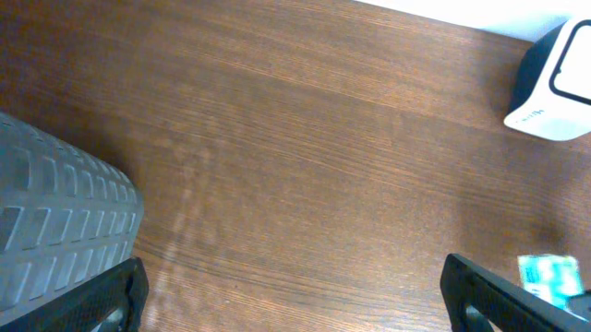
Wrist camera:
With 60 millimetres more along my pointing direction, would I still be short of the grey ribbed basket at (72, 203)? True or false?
true
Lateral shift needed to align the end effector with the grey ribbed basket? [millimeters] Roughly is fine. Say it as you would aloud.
one hundred sixty-eight millimetres to the left
